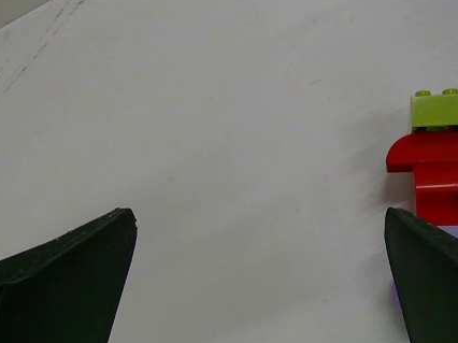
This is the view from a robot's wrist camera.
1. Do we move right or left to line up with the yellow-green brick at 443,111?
I'm going with right.
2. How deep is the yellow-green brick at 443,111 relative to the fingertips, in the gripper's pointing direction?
4 inches ahead.
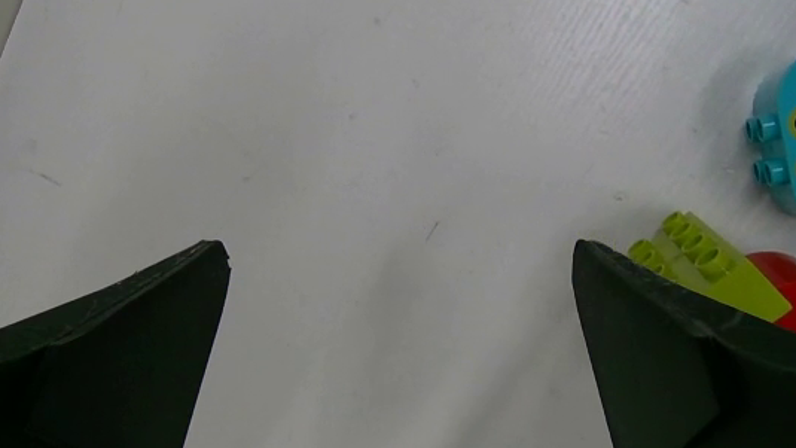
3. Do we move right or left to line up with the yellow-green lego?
I'm going with right.
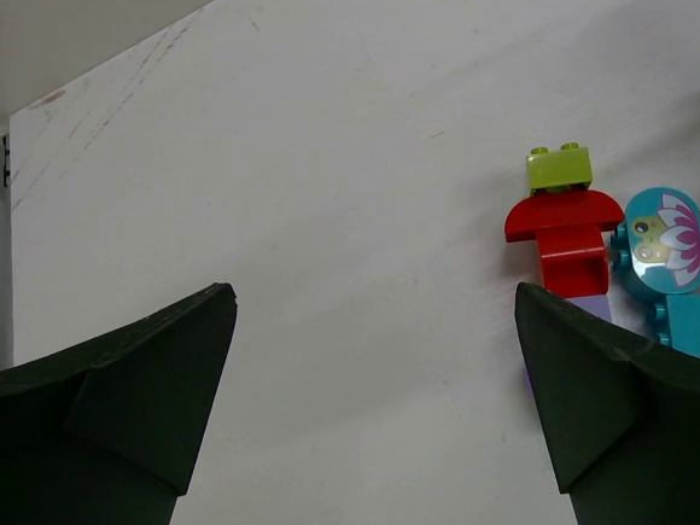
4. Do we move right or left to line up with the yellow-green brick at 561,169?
I'm going with right.
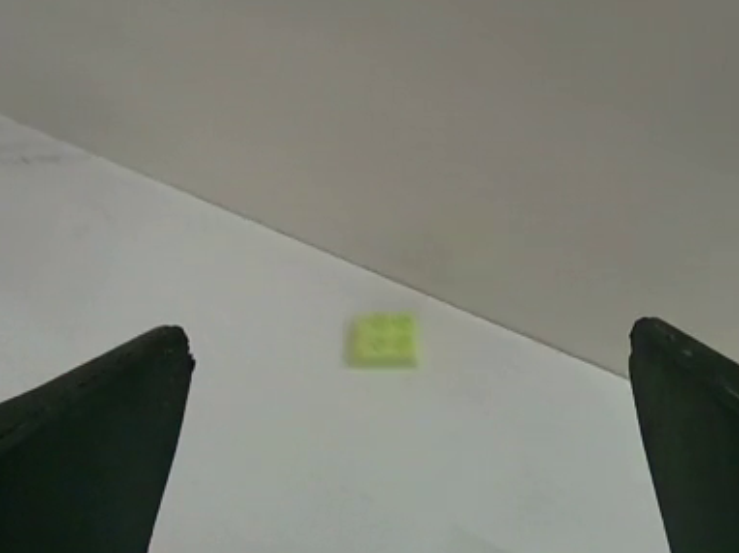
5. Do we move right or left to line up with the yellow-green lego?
I'm going with left.
